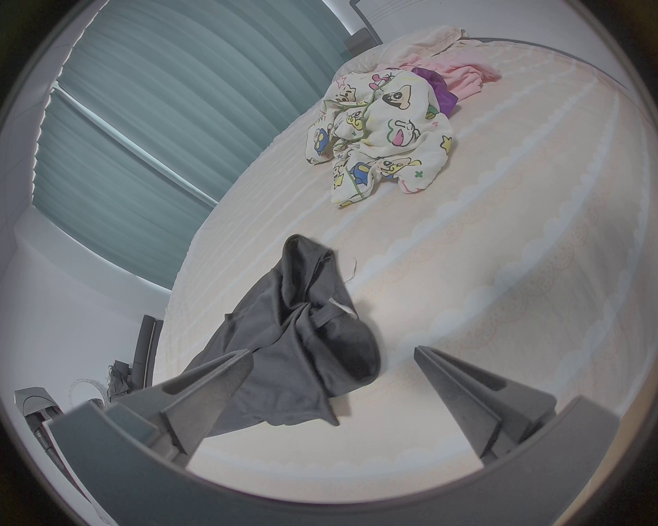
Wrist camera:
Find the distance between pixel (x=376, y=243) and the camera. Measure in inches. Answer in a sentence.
It's roughly 6.9 inches from the lens.

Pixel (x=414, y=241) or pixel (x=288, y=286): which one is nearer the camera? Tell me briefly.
Looks like pixel (x=414, y=241).

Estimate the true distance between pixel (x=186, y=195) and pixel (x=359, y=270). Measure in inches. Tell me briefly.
Around 72.6 inches.

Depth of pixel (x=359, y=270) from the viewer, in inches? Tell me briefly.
6.8 inches, roughly.

